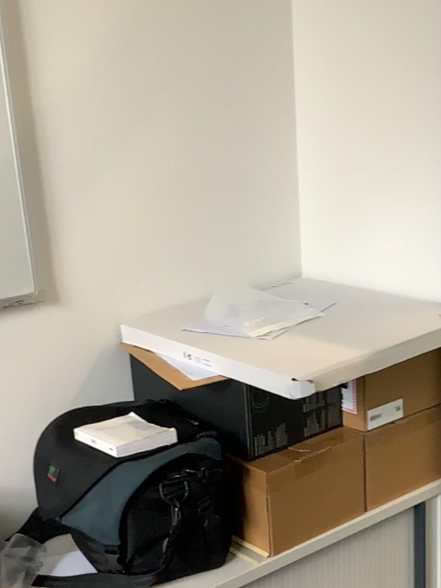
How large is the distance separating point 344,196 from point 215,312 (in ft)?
1.39

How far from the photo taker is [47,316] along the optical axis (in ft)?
5.96

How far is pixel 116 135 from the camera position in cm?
186

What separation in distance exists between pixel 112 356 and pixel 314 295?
0.45m

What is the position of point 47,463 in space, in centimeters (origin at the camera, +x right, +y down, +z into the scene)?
(-30, 30, 160)

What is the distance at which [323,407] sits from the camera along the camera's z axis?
177cm

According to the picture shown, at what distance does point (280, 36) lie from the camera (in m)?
2.08

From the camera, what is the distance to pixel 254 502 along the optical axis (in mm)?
1638

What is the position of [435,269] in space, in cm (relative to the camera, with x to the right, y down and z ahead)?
(44, -5, 187)

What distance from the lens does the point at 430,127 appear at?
6.01ft

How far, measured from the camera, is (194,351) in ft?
5.50

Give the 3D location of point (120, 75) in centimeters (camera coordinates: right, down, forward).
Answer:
(-19, -42, 185)

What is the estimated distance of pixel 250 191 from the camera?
6.87 ft

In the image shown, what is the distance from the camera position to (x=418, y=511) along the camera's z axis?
1.94m
